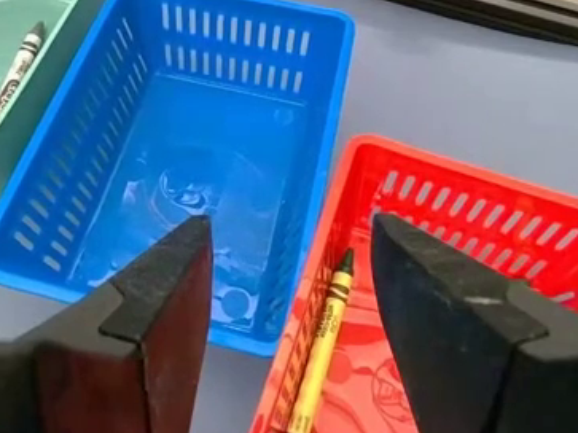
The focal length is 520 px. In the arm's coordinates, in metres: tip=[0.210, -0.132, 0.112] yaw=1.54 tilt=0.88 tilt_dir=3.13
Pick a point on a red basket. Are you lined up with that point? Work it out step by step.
Red basket: pixel (561, 222)
Spot straight below the gripper: (287, 313)
Gap right in the image ≈ 0.105 m
Gap up in the image ≈ 0.036 m
Image right, in the arm's axes = (cos(yaw), sin(yaw)) = (cos(1.54), sin(1.54)) = (0.031, 1.000)
Image up, in the arm's axes = (-sin(yaw), cos(yaw)) = (-1.000, 0.031)
Move = gap right · image right + gap up · image up = 0.105 · (0.031, 1.000) + 0.036 · (-1.000, 0.031) = (-0.033, 0.106) m
Target = tip + move = (0.210, -0.132) + (-0.033, 0.106) = (0.177, -0.026) m
Distance to move = √((-0.033)² + 0.106²) = 0.111 m
Lined up (within 0.02 m)? 0.111 ≥ 0.02, so no
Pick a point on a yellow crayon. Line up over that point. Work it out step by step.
Yellow crayon: pixel (325, 339)
Spot straight below the gripper: (287, 313)
Gap right in the image ≈ 0.017 m
Gap up in the image ≈ 0.001 m
Image right, in the arm's axes = (cos(yaw), sin(yaw)) = (cos(1.54), sin(1.54)) = (0.031, 1.000)
Image up, in the arm's axes = (-sin(yaw), cos(yaw)) = (-1.000, 0.031)
Move = gap right · image right + gap up · image up = 0.017 · (0.031, 1.000) + 0.001 · (-1.000, 0.031) = (0.000, 0.017) m
Target = tip + move = (0.210, -0.132) + (0.000, 0.017) = (0.210, -0.115) m
Distance to move = √(0.000² + 0.017²) = 0.017 m
Lined up to begin with (within 0.02 m)? 0.017 < 0.02, so yes
